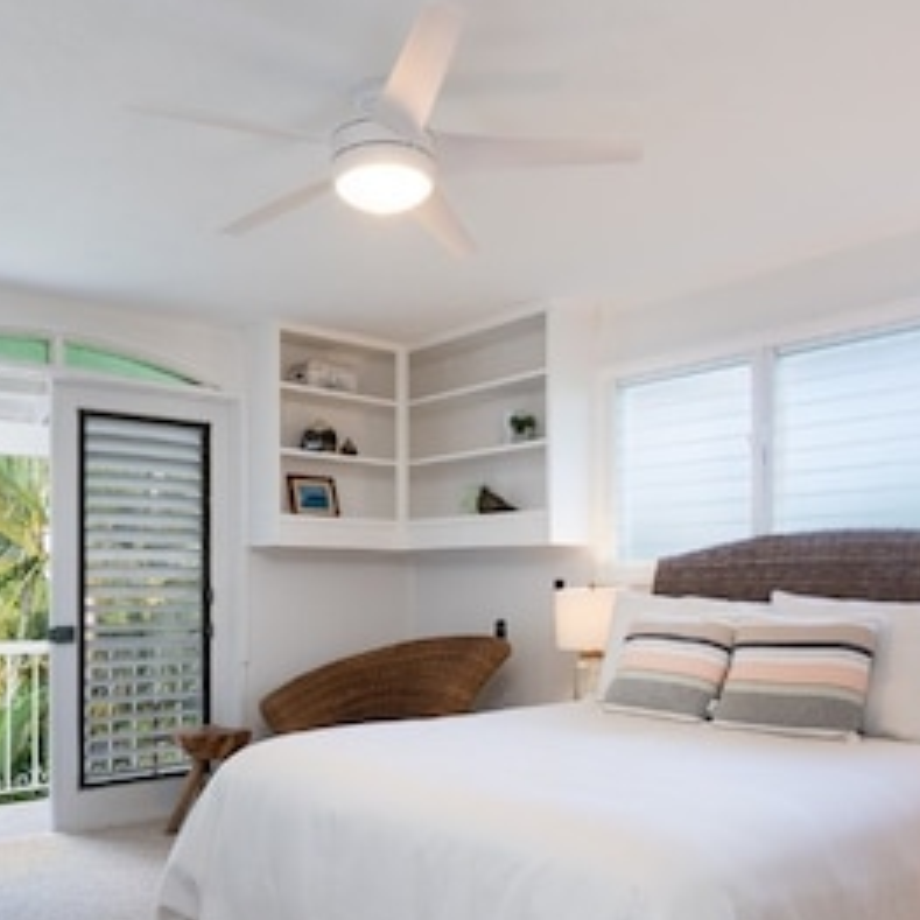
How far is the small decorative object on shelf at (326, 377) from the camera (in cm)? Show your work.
Endpoints: (285, 369), (357, 379)
Real size ≈ 39.4 cm
Size in pixels = √((357 - 285)² + (379 - 369)²) = 73 px
Focal length ≈ 940 px
Depth = focal length × real size / size in pixels = 940 × 39.4 / 73 = 507.3 cm
